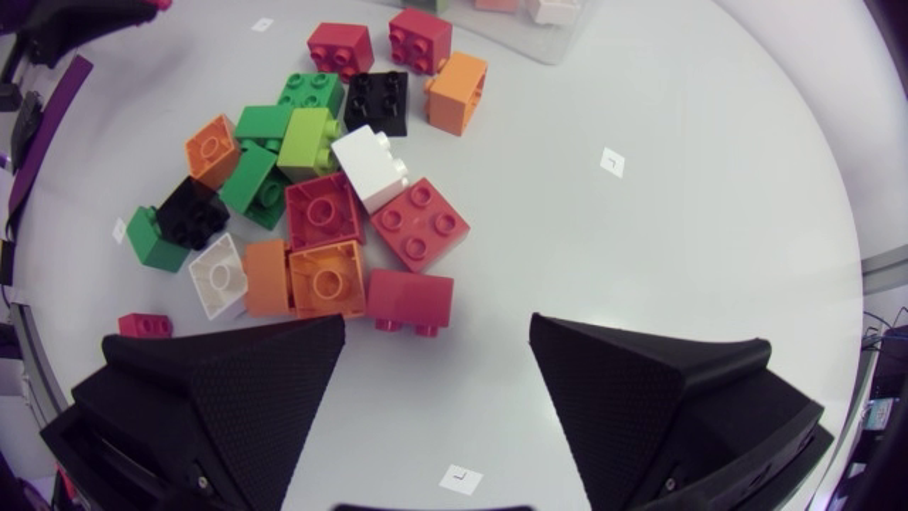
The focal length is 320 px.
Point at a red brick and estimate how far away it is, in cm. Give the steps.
Position in the image: (412, 301)
Opposite edges: (367, 297), (450, 308)
Apparent size = √((450 − 367)² + (308 − 297)²) = 84 px
Real size ≈ 3.2 cm
Depth = focal length × real size ÷ apparent size = 320 × 3.2 ÷ 84 = 12.2 cm
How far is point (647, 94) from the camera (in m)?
0.186
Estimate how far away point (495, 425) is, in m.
0.137
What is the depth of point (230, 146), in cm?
15.0
